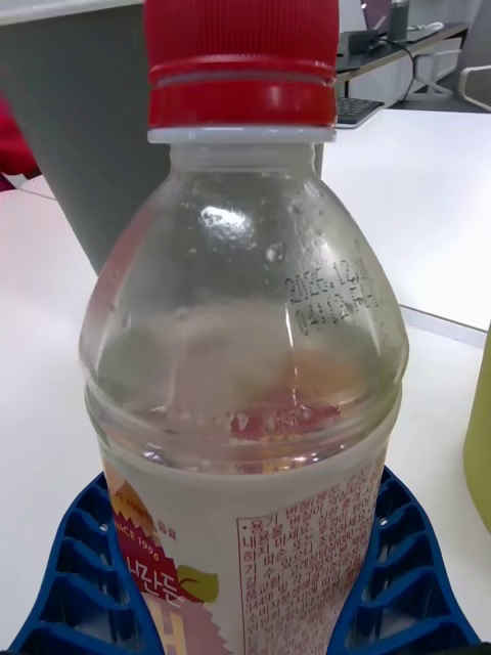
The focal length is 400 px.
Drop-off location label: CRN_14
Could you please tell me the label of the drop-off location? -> CRN_14
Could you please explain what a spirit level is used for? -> A spirit level is used to check whether a surface is perfectly horizontal or vertical.
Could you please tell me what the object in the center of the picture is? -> It is a clear plastic bottle with a printed label.
Which of these is closer to the viewer: pixel (395, 438) or pixel (373, 194)? Format: JSON -> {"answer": "pixel (395, 438)"}
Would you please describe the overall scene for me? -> A plastic bottle with a red cap stands between the blue fingers of a gripper, over a white tabletop. Behind it is a gray tapered container, and part of a yellow-green object shows at the right edge. Further back there are desks and a chair in what looks like an office or lab.
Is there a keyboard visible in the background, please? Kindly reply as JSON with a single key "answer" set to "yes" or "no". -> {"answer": "yes"}
